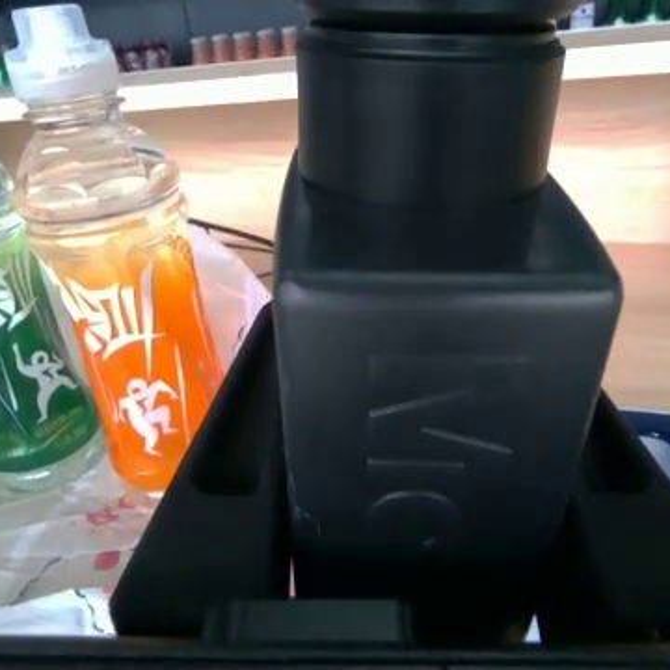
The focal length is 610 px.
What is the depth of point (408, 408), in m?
0.064
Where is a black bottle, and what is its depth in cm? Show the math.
Position in the image: (451, 287)
Edges: (276, 300), (620, 300)
Size in the image = 620 − 276 = 344 px
Actual size ≈ 3.3 cm
Distance = focal length × actual size / size in the image = 610 × 3.3 / 344 = 5.9 cm
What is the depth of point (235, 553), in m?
0.070
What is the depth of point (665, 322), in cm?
41.7
